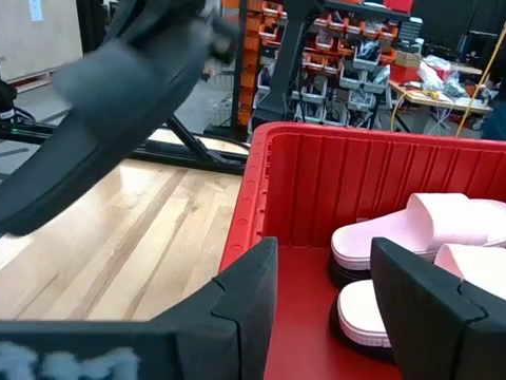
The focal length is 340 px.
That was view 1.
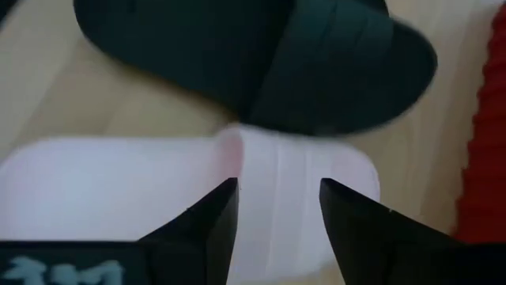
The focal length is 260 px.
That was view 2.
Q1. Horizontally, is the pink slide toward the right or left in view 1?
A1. right

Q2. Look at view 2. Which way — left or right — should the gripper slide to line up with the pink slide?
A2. left

